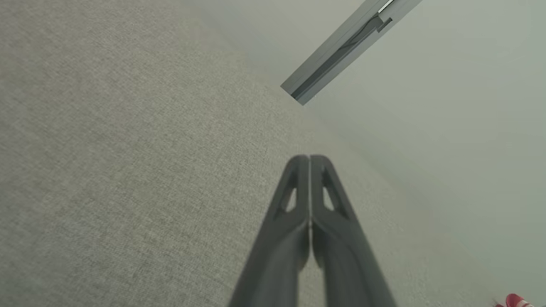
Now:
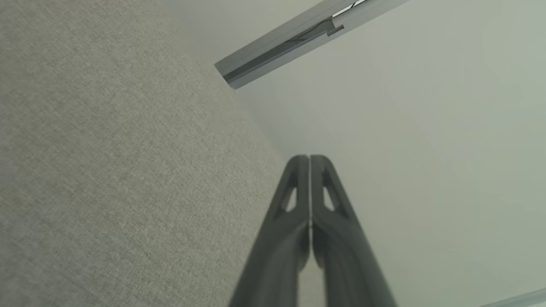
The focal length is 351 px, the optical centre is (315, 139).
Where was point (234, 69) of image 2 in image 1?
[298, 86]
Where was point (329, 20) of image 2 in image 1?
[376, 16]
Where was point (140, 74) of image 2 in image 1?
[226, 107]
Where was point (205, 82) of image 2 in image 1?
[278, 102]
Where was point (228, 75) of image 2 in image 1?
[295, 93]
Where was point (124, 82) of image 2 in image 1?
[216, 115]
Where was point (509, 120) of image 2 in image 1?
out of view
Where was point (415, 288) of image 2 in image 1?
[532, 267]
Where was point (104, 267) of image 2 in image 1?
[236, 265]
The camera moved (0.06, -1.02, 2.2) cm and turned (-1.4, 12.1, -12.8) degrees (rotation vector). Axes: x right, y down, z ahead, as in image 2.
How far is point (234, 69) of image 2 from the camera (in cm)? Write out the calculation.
Same point in image 1: (298, 86)
Lens distortion: small
Without the rotation = (298, 86) rotated by (1.4, -12.1, 12.8) degrees = (236, 65)
Disparity in y = 65 - 69 = -4 px, too small to triangulate
Depth by eye: about 68.7 cm
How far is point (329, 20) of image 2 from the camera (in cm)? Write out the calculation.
Same point in image 1: (376, 16)
Lens distortion: small
Without the rotation = (376, 16) rotated by (1.4, -12.1, 12.8) degrees = (328, 17)
Disparity in y = 17 - 20 = -3 px, too small to triangulate
Depth by eye: about 65.3 cm
